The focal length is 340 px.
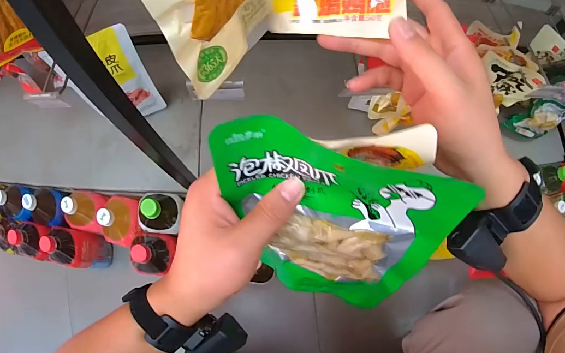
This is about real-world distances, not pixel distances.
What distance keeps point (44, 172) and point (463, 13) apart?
2.868 feet

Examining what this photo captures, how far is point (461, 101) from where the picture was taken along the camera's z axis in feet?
0.633

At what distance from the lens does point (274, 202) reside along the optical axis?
24.3 cm

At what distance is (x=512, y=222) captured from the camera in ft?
0.774

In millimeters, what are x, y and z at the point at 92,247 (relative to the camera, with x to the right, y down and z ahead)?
(-371, 153, 572)

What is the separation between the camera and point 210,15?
229mm

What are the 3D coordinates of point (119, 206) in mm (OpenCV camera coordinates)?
(-304, 66, 572)

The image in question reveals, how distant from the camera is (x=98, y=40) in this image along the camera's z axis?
0.411m

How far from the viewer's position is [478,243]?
238mm

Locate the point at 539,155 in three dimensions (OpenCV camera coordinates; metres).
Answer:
(0.637, -0.024, 0.659)

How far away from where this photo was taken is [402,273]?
0.945 feet

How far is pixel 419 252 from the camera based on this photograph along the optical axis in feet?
0.853

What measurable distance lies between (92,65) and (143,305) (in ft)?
0.612

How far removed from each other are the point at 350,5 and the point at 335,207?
163mm

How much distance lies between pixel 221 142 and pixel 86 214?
0.497 meters

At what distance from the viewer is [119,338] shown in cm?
23.9
